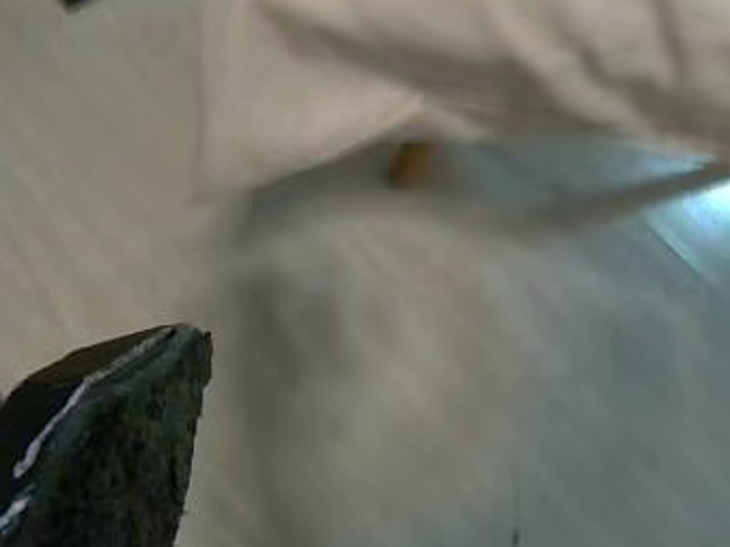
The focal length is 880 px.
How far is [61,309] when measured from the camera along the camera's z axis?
0.73 metres

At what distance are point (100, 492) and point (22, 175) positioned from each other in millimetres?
762

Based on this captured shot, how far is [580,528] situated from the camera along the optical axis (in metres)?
0.67

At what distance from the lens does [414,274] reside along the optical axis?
74.2cm

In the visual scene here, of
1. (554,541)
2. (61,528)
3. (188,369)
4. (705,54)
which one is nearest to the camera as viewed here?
(61,528)

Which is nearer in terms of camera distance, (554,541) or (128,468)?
(128,468)

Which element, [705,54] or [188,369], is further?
[705,54]

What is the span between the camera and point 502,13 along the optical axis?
0.27 meters

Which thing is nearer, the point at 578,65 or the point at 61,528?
the point at 61,528

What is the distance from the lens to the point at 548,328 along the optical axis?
0.73 metres

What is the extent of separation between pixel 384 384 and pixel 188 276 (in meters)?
0.19

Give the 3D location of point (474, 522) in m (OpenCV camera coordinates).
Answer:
(0.084, 0.189, 0.669)

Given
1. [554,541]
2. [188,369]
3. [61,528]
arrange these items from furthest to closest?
1. [554,541]
2. [188,369]
3. [61,528]

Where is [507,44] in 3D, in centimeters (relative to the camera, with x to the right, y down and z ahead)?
(4.4, -7.1, 27.1)

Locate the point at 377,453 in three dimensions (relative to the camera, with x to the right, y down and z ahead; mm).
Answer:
(11, 139, 686)

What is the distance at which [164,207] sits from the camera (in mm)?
769

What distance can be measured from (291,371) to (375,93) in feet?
1.39

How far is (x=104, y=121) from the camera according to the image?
0.80m

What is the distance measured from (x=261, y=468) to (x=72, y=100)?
38.1 cm

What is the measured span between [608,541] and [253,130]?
18.66 inches

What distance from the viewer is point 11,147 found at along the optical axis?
0.79 m

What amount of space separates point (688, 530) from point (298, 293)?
14.10 inches

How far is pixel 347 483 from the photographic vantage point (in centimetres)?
67.7
